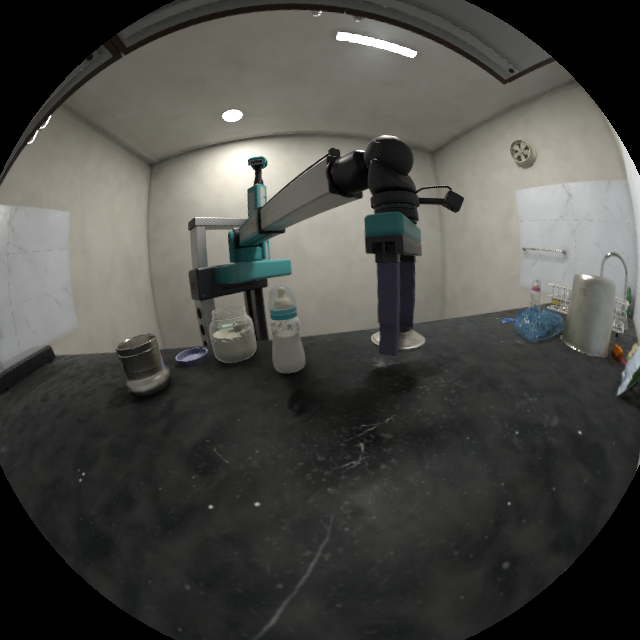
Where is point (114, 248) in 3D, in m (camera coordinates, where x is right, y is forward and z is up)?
(-2.005, 1.280, 0.698)

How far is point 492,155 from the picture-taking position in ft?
3.83

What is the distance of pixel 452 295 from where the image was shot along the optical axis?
2411 millimetres

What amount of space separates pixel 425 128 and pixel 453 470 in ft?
9.67

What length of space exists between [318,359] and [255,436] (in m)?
0.20

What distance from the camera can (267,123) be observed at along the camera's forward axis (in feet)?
5.00

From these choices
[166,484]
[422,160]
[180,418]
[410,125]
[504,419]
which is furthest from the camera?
[422,160]

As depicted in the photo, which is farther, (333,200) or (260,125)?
(260,125)

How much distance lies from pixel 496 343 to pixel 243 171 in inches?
102.62

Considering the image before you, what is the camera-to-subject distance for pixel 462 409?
8.02 inches

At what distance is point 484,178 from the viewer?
1411 millimetres

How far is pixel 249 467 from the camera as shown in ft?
0.52

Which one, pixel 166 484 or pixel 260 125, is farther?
pixel 260 125

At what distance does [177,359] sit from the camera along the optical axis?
368mm

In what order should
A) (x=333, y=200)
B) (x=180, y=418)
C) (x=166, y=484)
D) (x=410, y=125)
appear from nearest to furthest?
(x=166, y=484) < (x=180, y=418) < (x=333, y=200) < (x=410, y=125)

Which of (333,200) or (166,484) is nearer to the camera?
(166,484)

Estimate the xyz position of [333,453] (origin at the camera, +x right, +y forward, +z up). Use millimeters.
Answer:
(13, 176, -129)

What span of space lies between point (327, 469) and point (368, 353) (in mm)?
263

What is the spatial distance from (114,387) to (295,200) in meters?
0.55

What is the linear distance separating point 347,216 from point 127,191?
2554 millimetres

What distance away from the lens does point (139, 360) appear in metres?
0.24

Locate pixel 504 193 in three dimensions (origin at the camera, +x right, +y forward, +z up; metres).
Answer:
(1.812, 1.240, 1.243)

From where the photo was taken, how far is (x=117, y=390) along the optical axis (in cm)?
25.4
